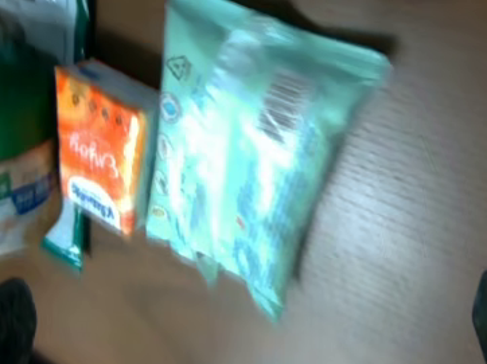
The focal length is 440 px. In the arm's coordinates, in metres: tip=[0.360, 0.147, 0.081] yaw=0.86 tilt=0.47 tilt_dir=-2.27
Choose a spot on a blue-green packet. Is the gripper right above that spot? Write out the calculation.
Blue-green packet: pixel (267, 87)
Going straight down, the gripper lands at: (355, 152)
Error right in the picture ≈ -0.029 m
Error up in the picture ≈ 0.028 m
Picture right, in the arm's axes = (cos(yaw), sin(yaw)) = (cos(0.86), sin(0.86)) = (0.652, 0.758)
Picture up, in the arm's axes = (-sin(yaw), cos(yaw)) = (-0.758, 0.652)
Move = error right × picture right + error up × picture up = -0.029 × (0.652, 0.758) + 0.028 × (-0.758, 0.652) = (-0.040, -0.004) m
Goal = tip + move = (0.360, 0.147) + (-0.040, -0.004) = (0.320, 0.143) m
Length of the move = √((-0.040)² + (-0.004)²) = 0.040 m
Lined up (within 0.02 m)? 0.040 ≥ 0.02, so no
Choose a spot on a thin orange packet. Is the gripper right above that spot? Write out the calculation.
Thin orange packet: pixel (105, 102)
Going straight down, the gripper lands at: (355, 152)
Error right in the picture ≈ -0.103 m
Error up in the picture ≈ 0.013 m
Picture right, in the arm's axes = (cos(yaw), sin(yaw)) = (cos(0.86), sin(0.86)) = (0.652, 0.758)
Picture up, in the arm's axes = (-sin(yaw), cos(yaw)) = (-0.758, 0.652)
Move = error right × picture right + error up × picture up = -0.103 × (0.652, 0.758) + 0.013 × (-0.758, 0.652) = (-0.077, -0.070) m
Goal = tip + move = (0.360, 0.147) + (-0.077, -0.070) = (0.283, 0.077) m
Length of the move = √((-0.077)² + (-0.070)²) = 0.104 m
Lined up (within 0.02 m)? 0.104 ≥ 0.02, so no
